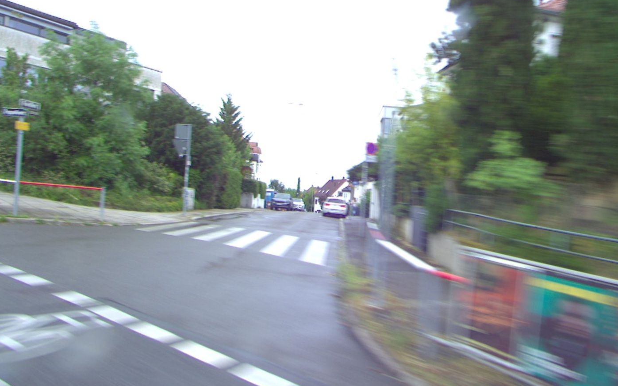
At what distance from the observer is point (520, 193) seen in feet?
19.3

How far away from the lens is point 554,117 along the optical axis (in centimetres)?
775

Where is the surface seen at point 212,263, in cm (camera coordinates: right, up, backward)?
(-181, -127, -832)

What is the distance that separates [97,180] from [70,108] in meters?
2.78

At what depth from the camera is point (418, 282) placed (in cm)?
718

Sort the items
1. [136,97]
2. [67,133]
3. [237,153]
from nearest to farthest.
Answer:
[67,133] → [136,97] → [237,153]

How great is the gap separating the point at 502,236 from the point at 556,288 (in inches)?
111

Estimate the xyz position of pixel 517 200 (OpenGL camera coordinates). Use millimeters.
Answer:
(3115, -101, -6333)

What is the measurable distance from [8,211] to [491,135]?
42.0 ft

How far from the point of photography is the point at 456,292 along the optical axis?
257 inches

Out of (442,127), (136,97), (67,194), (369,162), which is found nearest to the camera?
(442,127)

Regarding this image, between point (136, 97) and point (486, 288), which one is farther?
point (136, 97)

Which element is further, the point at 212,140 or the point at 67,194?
the point at 212,140

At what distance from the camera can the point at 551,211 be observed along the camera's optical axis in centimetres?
635

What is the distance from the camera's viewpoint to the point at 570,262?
193 inches

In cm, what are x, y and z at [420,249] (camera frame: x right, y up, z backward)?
(285, -138, -1090)

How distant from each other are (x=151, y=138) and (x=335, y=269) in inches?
726

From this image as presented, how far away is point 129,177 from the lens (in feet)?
62.4

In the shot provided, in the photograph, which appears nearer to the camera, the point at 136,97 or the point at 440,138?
the point at 440,138

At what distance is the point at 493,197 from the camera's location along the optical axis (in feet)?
24.0

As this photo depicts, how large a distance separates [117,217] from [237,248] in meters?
6.22

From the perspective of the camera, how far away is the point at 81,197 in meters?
16.1

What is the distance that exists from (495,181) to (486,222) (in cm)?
67
